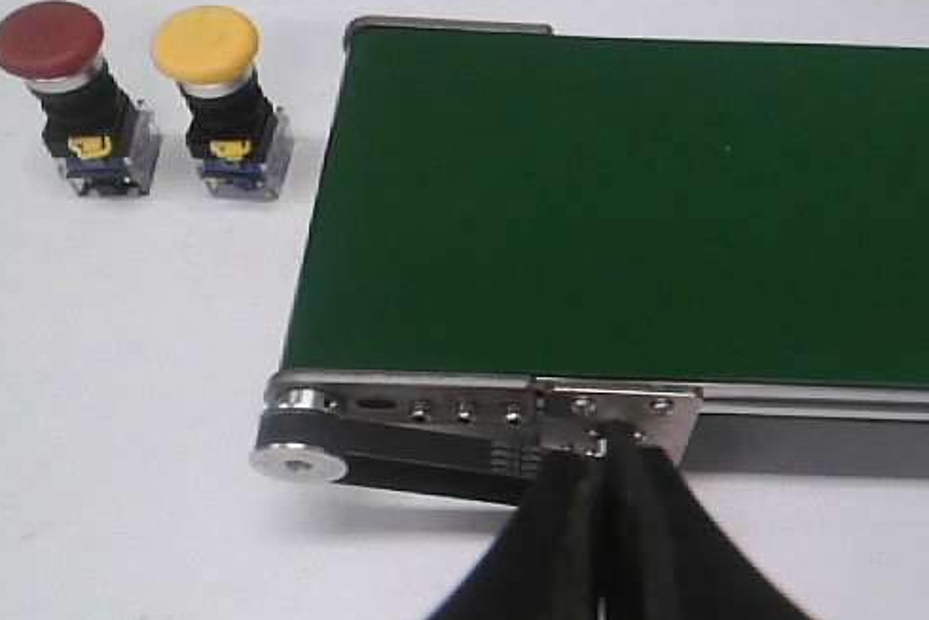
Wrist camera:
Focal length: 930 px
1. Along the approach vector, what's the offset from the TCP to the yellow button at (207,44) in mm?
261
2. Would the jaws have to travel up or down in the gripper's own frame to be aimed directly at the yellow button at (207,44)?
up
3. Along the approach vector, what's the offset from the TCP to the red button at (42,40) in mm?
258
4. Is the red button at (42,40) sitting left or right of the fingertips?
left
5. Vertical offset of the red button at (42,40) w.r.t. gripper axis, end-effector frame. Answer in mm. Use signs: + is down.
-40
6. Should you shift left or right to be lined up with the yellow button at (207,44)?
left
